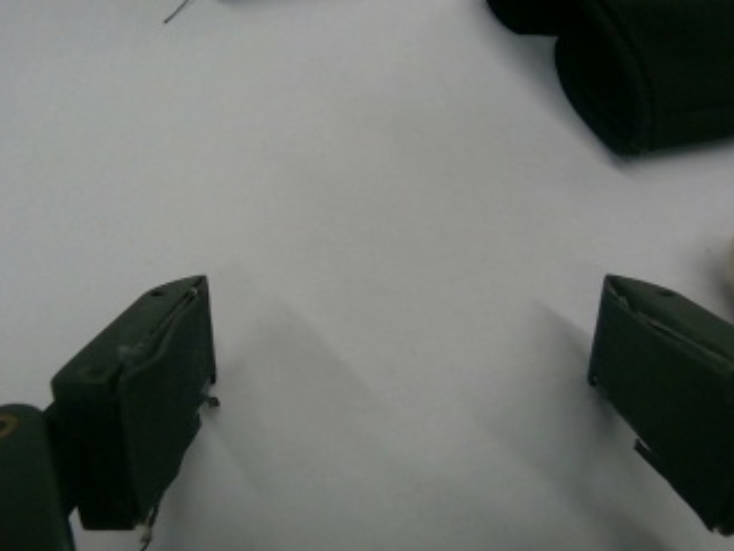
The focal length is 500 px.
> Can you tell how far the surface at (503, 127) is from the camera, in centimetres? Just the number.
13.6
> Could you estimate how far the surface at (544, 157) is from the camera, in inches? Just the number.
5.2
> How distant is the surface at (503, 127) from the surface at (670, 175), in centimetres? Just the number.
4.4
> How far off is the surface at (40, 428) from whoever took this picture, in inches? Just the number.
2.2
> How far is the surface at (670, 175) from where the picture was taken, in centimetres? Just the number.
12.8
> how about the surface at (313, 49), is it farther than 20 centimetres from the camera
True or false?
false
